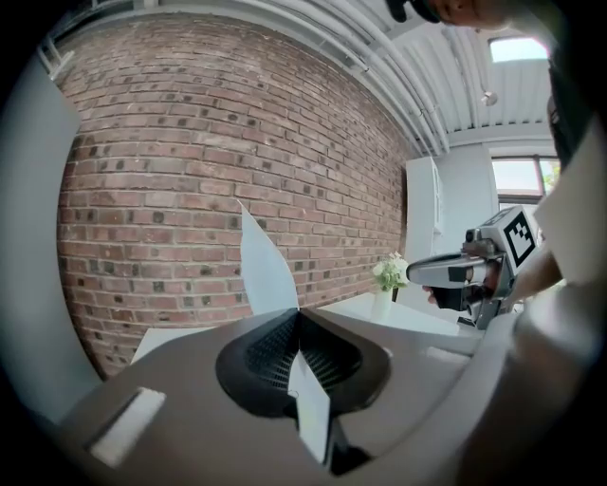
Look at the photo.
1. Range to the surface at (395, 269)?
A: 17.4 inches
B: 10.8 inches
A
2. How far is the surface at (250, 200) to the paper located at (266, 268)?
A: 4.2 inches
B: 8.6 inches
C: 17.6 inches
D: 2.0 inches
C
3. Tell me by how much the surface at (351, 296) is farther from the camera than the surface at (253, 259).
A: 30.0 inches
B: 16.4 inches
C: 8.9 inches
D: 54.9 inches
A
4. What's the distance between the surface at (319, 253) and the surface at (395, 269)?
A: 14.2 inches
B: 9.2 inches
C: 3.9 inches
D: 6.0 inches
A
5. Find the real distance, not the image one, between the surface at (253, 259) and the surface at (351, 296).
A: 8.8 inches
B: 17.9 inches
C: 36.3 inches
C
